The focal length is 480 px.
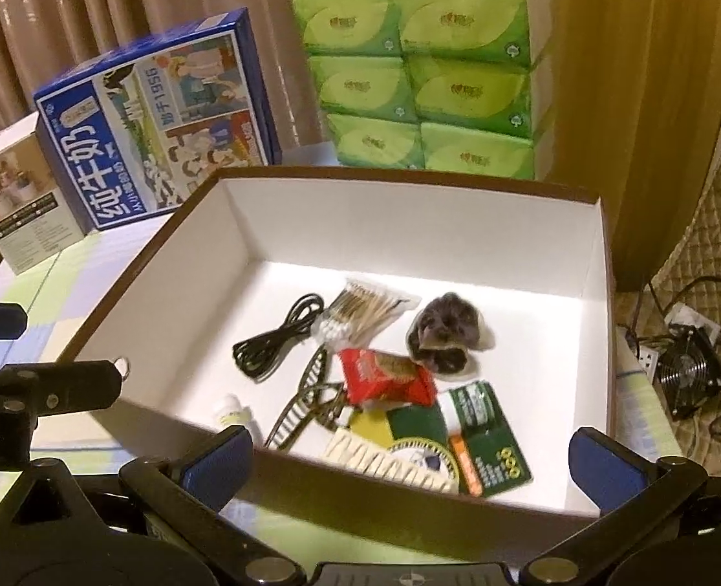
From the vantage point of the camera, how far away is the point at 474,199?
0.367 meters

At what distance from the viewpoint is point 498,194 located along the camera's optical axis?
0.355m

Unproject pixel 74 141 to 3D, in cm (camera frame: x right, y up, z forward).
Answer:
(-37.2, 19.6, 52.1)

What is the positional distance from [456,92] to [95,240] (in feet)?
1.690

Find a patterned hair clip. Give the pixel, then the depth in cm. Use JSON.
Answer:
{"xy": [303, 405], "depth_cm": 36.4}

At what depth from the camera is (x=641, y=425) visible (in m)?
0.308

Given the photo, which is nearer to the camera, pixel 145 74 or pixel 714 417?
pixel 145 74

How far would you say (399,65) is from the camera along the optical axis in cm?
46.1

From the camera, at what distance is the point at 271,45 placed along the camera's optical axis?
51.22 inches

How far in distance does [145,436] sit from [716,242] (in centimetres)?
85.9

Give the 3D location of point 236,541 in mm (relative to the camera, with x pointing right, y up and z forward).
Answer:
(-19, -36, 64)

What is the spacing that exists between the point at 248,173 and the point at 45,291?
36.2cm

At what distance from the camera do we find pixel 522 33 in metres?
0.364

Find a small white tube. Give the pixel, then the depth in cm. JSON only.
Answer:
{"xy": [232, 411], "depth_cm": 35.1}

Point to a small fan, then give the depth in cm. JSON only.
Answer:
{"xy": [688, 369], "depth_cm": 59.4}

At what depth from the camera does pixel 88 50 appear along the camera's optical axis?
3.932 feet

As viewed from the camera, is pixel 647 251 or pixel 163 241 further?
pixel 647 251

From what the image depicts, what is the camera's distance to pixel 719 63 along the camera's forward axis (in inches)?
23.19

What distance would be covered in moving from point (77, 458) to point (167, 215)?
355 millimetres

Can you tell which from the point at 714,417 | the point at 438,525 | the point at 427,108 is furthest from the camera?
the point at 714,417
